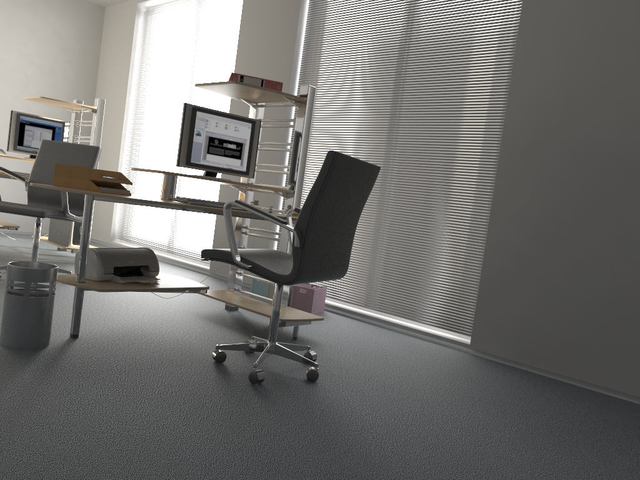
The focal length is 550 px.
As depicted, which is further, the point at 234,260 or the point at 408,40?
the point at 408,40

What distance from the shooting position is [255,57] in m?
5.16

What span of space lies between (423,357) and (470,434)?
114 centimetres

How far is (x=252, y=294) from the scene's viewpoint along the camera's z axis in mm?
3805

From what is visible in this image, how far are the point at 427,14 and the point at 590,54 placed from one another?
127 cm

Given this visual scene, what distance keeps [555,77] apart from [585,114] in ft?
1.00

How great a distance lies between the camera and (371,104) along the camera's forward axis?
14.2 feet

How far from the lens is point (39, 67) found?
6.66 meters

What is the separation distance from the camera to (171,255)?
242 inches

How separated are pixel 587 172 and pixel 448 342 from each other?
1.38m

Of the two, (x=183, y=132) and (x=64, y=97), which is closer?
(x=183, y=132)

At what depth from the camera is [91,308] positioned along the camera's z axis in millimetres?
3420

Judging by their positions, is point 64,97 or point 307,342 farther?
point 64,97

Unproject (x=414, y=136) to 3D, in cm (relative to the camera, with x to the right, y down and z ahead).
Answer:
(69, -76, 406)

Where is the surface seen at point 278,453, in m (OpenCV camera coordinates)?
(-0.13, 0.69, 1.79)

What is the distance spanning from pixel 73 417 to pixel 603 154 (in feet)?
9.69

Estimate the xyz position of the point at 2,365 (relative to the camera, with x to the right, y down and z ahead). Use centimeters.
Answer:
(-128, 51, 223)

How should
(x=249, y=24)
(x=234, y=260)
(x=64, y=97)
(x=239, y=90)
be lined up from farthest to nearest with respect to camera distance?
(x=64, y=97), (x=249, y=24), (x=239, y=90), (x=234, y=260)

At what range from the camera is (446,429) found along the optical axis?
220cm

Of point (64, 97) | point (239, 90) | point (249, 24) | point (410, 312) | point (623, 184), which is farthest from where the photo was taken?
point (64, 97)

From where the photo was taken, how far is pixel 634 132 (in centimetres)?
304

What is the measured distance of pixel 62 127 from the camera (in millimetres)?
5362

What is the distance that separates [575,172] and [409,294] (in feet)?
4.58
